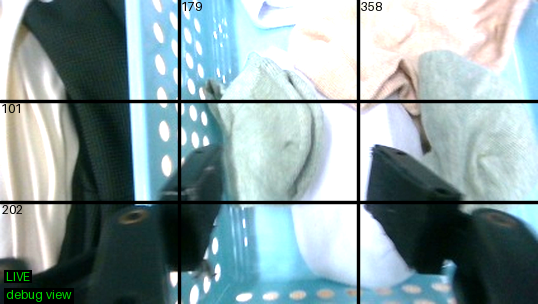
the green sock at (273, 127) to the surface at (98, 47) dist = 0.18 metres
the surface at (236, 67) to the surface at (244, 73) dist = 0.04 metres
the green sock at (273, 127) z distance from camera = 0.14 metres
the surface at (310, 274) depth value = 0.17 metres
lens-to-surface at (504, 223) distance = 0.06 metres
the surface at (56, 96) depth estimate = 0.21 metres
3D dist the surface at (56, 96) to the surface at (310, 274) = 0.23 metres
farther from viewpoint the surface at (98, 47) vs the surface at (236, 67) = the surface at (98, 47)
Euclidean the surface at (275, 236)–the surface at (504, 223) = 0.13 metres
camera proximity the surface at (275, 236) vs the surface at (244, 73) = the surface at (244, 73)
